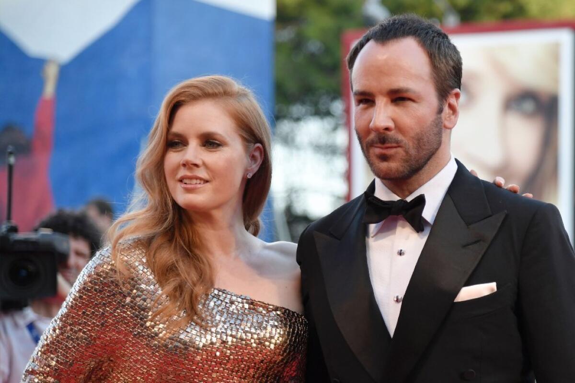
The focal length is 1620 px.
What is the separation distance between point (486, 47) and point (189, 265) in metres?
11.3

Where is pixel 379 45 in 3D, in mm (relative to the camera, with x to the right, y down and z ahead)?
(283, -449, 5004)

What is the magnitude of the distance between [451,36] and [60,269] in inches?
362

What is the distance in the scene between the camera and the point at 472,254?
4.77 metres

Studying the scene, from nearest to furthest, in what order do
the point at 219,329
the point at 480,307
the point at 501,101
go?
the point at 480,307
the point at 219,329
the point at 501,101

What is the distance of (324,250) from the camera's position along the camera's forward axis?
5469 millimetres

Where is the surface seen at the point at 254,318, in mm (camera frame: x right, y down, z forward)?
(-121, 460, 5879)

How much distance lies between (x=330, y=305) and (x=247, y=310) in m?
0.80

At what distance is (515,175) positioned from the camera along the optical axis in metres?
16.5

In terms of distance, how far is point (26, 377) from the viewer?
5555 millimetres

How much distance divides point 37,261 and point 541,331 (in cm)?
322

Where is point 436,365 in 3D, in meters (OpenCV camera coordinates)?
(0.43, 0.50, 4.67)

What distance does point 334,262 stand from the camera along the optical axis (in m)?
5.32

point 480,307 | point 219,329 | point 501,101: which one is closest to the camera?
point 480,307

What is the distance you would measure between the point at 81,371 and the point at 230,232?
1.03m

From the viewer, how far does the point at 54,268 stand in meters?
7.21

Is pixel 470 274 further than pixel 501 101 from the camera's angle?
No

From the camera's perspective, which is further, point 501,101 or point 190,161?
point 501,101

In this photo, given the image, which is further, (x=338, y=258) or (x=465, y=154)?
(x=465, y=154)

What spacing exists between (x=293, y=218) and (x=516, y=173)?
19841 millimetres

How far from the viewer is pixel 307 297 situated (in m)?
5.76

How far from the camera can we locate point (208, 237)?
6242mm

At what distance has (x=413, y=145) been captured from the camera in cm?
484
